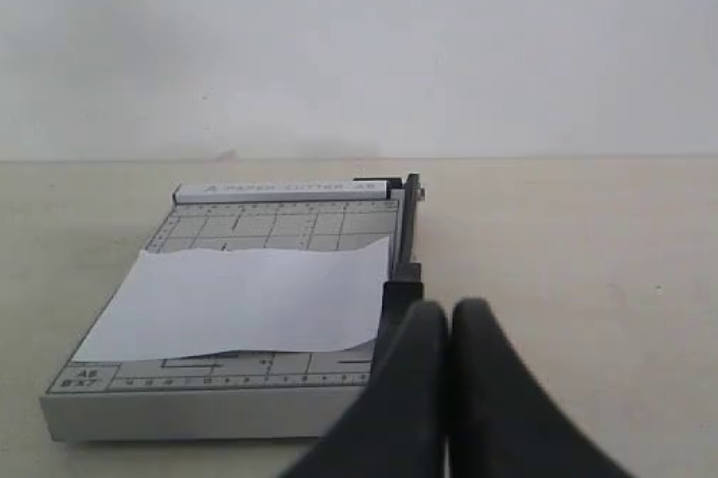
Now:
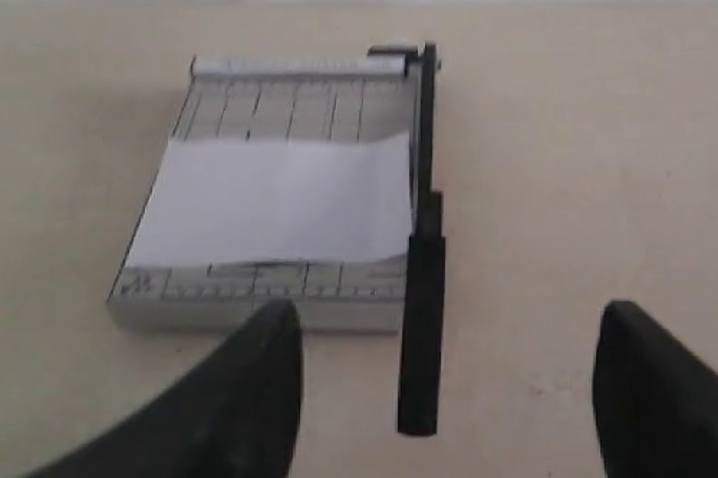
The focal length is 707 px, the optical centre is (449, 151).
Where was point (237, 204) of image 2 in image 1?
[203, 303]
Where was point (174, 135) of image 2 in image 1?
[146, 248]
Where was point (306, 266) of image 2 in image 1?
[271, 356]
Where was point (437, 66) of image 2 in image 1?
[420, 194]
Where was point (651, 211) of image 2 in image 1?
[646, 319]
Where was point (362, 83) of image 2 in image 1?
[345, 204]
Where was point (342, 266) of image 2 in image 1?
[311, 357]
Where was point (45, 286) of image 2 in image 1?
out of view
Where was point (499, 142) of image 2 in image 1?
[483, 263]
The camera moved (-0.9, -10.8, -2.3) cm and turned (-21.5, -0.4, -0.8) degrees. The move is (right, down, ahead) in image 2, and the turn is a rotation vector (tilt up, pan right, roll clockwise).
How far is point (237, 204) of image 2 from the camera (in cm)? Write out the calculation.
Same point in image 1: (203, 303)
Lens distortion: small
With the camera's turn undone = (203, 303) rotated by (21.5, 0.4, 0.8) degrees = (210, 31)
Shift in y = 31 - 204 = -173 px
Pixels from centre = 31 - 151 = -120 px
Depth = (focal length * move down - pixels from centre * move ahead) / shift = (707 * (-10.8) - (-120) * (-2.3)) / (-173) = (-7635.6 - 276) / (-173) = -7911.6 / (-173) = 45.7 cm
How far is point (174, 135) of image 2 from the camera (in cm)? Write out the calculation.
Same point in image 1: (146, 248)
Lens distortion: small
With the camera's turn undone = (146, 248) rotated by (21.5, 0.4, 0.8) degrees = (146, -25)
Shift in y = -25 - 135 = -160 px
Pixels from centre = -25 - 151 = -176 px
Depth = (focal length * move down - pixels from centre * move ahead) / shift = (707 * (-10.8) - (-176) * (-2.3)) / (-160) = (-7635.6 - 404.8) / (-160) = -8040.4 / (-160) = 50.3 cm
